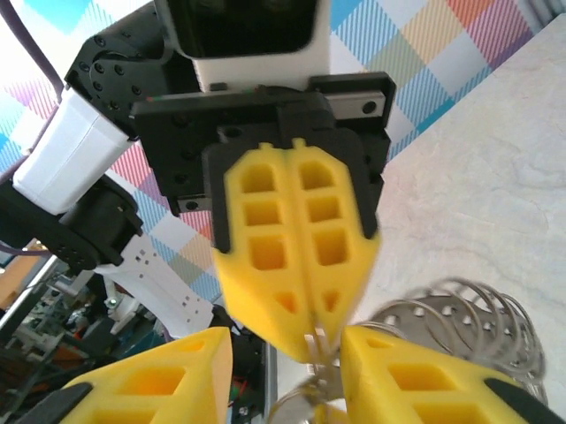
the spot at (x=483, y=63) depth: 678 mm
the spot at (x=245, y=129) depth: 122 mm
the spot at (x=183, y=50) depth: 103 mm
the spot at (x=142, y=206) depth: 812 mm
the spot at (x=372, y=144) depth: 150 mm
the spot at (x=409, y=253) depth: 498 mm
